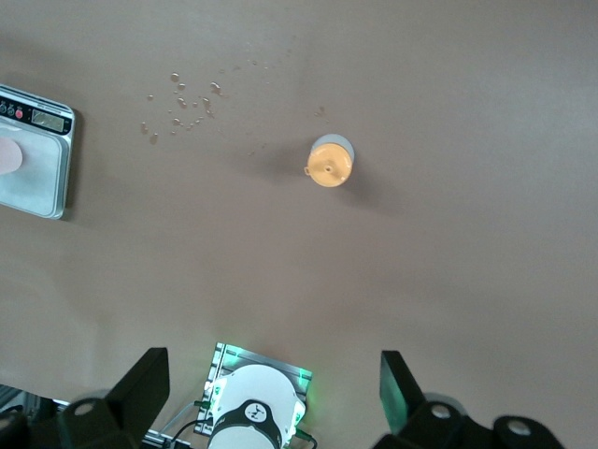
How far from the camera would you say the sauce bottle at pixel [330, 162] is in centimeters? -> 43.1 cm
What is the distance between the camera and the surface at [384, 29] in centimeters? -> 53.7 cm
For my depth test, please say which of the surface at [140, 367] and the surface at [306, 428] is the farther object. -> the surface at [306, 428]
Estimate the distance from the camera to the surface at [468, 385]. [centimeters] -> 67.5 cm
